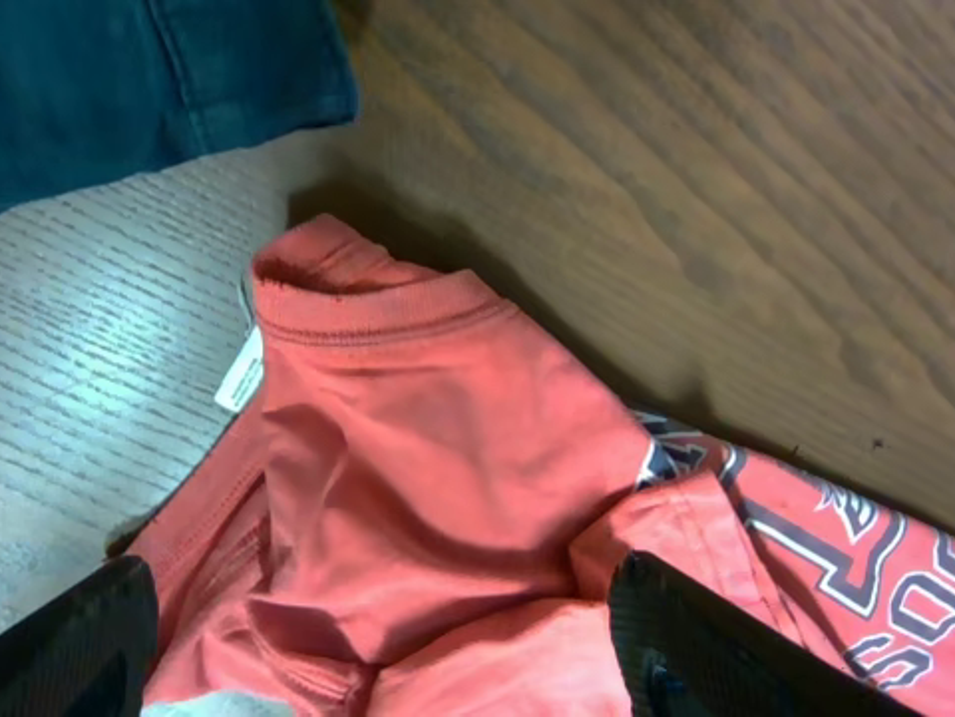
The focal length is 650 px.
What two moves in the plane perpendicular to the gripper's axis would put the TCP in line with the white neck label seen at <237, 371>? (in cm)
Left: 5.0 cm, then down: 2.8 cm.
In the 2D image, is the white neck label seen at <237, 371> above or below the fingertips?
Above.
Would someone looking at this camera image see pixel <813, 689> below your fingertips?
Yes.
